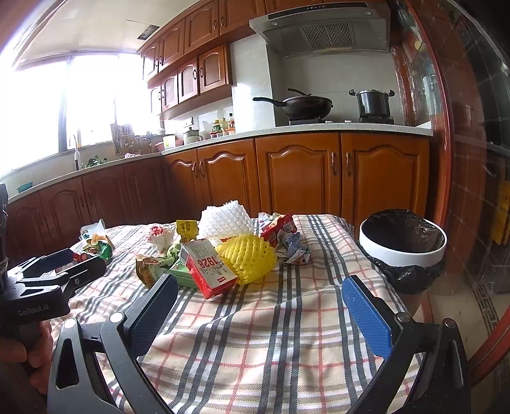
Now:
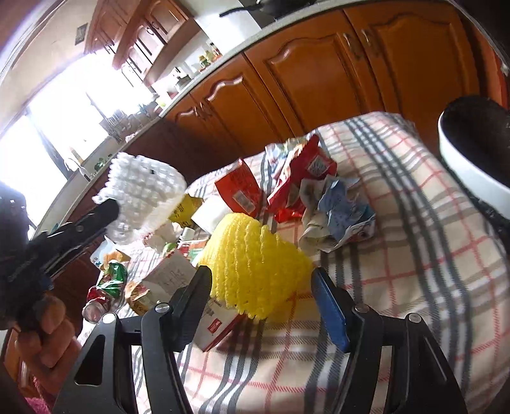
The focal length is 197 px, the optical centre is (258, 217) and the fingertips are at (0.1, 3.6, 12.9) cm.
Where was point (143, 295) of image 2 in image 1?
[153, 264]
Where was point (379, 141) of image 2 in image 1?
[323, 229]
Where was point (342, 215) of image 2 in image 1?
[295, 246]
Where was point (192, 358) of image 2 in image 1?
[188, 307]
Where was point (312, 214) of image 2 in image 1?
[280, 247]
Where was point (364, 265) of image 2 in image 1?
[301, 272]
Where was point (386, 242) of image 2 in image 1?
[314, 265]
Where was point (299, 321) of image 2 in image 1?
[267, 289]
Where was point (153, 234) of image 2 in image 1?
[161, 234]
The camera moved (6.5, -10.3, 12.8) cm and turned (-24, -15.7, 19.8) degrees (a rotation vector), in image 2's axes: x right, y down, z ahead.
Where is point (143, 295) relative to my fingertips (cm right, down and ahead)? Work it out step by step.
In image 1: (153, 264)
Lens distortion: large, but it mostly cancels out here
With the camera's turn undone = (153, 264) rotated by (24, 15.7, -19.8) degrees = (222, 201)
Shift in y = 201 - 295 = -94 px
Pixels from centre = 201 - 217 = -16 px
Depth = (focal length * move down - pixels from centre * move ahead) / shift = (197 * (-10.3) - (-16) * 12.8) / (-94) = (-2029.1 - (-204.8)) / (-94) = -1824.3 / (-94) = 19.4 cm
Right of the camera ≈ -13.9 cm
Down from the camera ≈ 9.4 cm
Offset = (right, down, depth) - fingertips = (-13.9, 9.4, 19.4) - (0.1, 3.6, 12.9) = (-14.0, 5.8, 6.5) cm
Would the fingertips close on that exact spot? no
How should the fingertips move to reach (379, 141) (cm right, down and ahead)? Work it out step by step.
In image 1: (323, 229)
Lens distortion: too large to triangulate
Estimated depth ≈ 19.4 cm
Right of the camera ≈ 14.8 cm
Down from the camera ≈ -9.4 cm
Offset = (right, down, depth) - fingertips = (14.8, -9.4, 19.4) - (0.1, 3.6, 12.9) = (14.7, -13.0, 6.5) cm
Would the fingertips close on that exact spot? no
